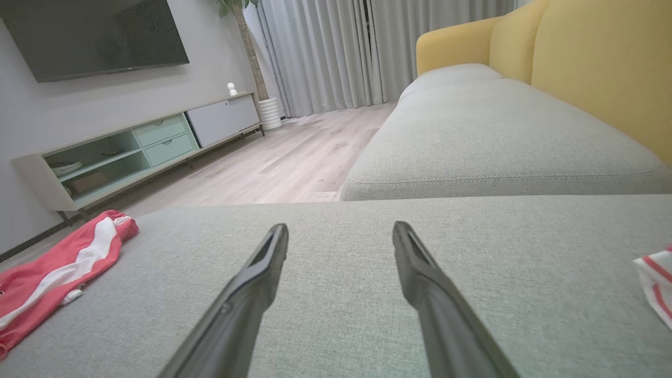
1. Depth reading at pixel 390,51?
About 10.2 feet.
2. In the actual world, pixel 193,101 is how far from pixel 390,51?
About 7.6 feet.
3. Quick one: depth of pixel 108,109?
About 6.2 feet.
